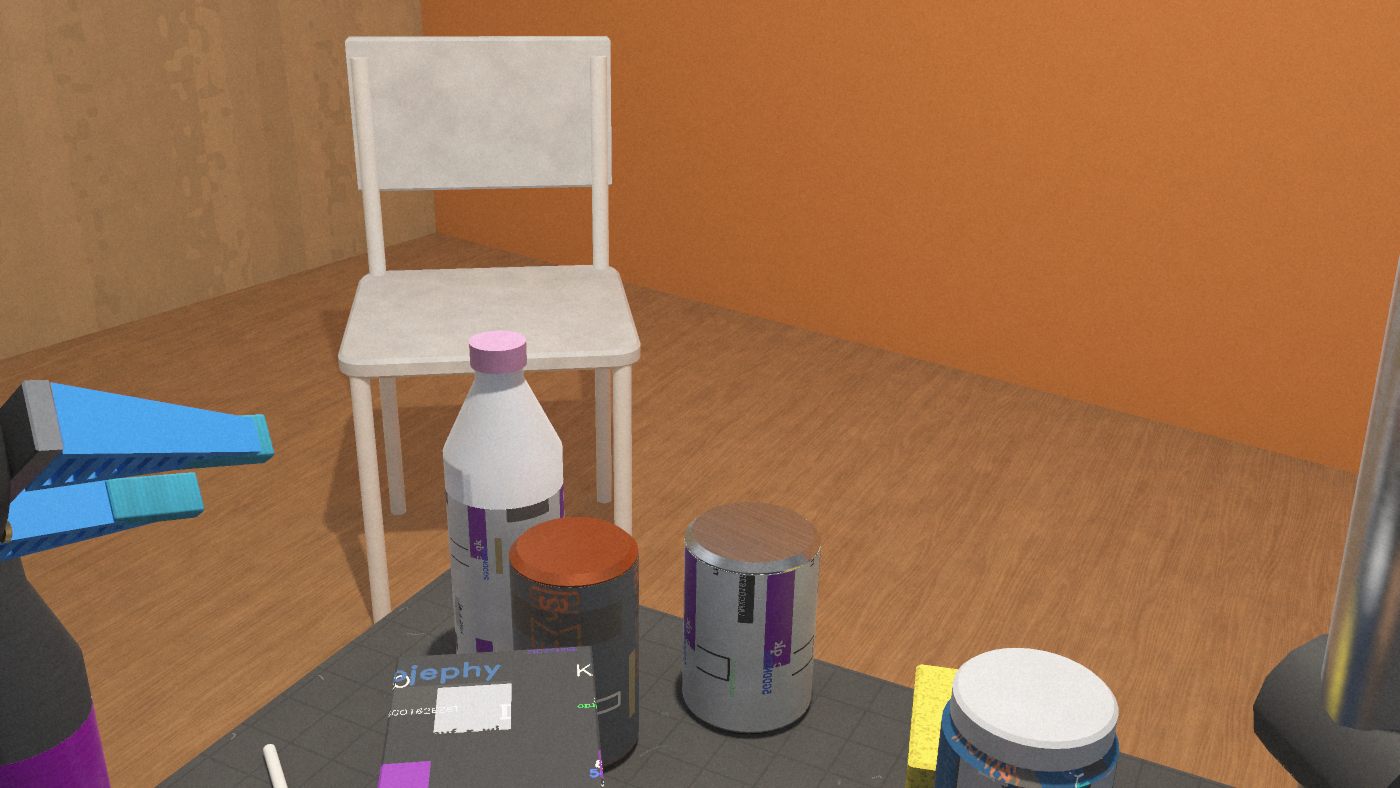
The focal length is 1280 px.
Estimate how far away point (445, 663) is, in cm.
43.1
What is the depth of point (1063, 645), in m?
2.001
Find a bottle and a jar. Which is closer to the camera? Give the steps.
Bottle: at (496, 487), depth: about 67.4 cm
Jar: at (1027, 724), depth: about 51.0 cm
Depths: 51.0 < 67.4
Answer: jar
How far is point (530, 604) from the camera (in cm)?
63.5
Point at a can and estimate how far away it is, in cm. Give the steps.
Pixel: (584, 606)
Endpoints: (513, 643), (638, 643)
Size in the image = 638 - 513 = 125 px
True size: about 6.4 cm
Depth = focal length * true size / size in the image = 1280 * 6.4 / 125 = 65.5 cm
